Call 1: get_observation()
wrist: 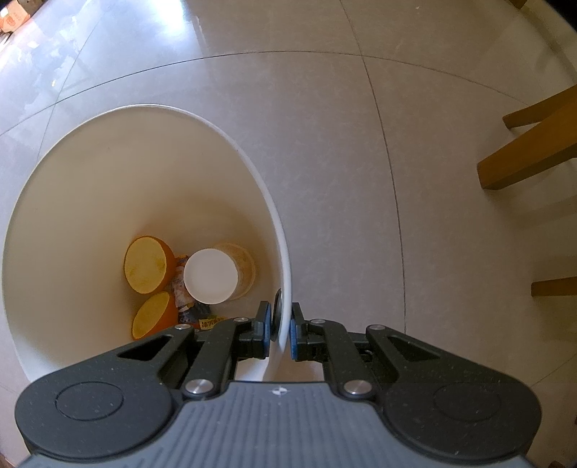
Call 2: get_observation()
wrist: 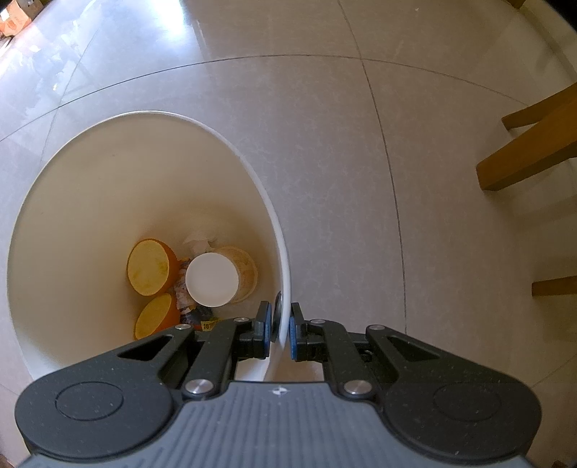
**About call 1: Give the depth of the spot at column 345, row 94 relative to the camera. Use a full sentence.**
From where the picture was taken, the spot at column 345, row 94 is about 392 millimetres away.

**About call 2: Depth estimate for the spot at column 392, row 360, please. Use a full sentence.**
The camera is separated from the spot at column 392, row 360 by 71 millimetres.

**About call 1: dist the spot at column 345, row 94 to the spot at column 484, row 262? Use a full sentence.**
As the crow flies, the spot at column 345, row 94 to the spot at column 484, row 262 is 376 millimetres.

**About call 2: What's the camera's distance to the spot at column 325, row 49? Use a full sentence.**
The range from the camera to the spot at column 325, row 49 is 415 millimetres.

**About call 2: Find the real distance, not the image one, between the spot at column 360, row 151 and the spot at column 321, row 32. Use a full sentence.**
From the spot at column 360, row 151 to the spot at column 321, row 32 it is 319 millimetres.

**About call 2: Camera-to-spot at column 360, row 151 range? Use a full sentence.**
Judging by eye, the spot at column 360, row 151 is 386 millimetres from the camera.

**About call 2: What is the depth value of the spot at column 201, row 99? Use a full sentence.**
The spot at column 201, row 99 sits 402 millimetres from the camera.

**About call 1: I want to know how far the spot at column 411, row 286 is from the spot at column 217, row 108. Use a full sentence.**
The actual distance between the spot at column 411, row 286 and the spot at column 217, row 108 is close to 416 millimetres.

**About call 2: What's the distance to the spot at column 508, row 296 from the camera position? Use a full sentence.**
Judging by eye, the spot at column 508, row 296 is 369 millimetres from the camera.

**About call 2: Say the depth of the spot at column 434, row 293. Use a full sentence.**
The image puts the spot at column 434, row 293 at a depth of 363 millimetres.

